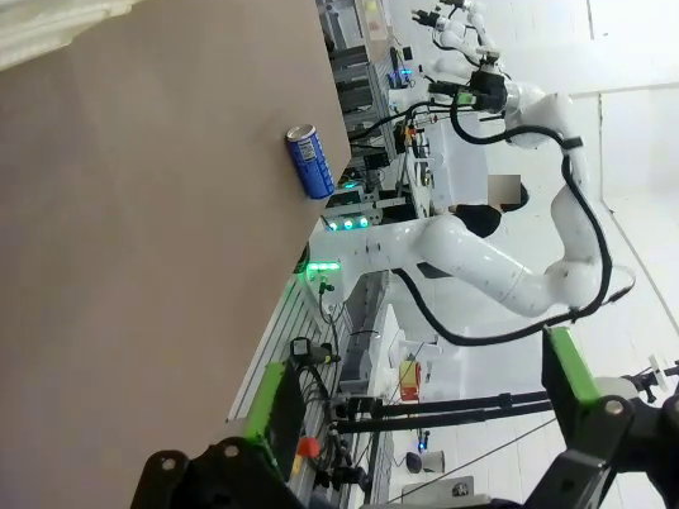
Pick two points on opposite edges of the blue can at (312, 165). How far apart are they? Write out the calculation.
Physical size ≈ 13.2 cm
Edge pixels: (297, 127), (324, 197)
Size in pixels = √((324 − 297)² + (197 − 127)²) = 75 px
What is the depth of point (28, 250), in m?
0.236
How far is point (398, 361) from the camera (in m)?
1.367
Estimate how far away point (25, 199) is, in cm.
23.8
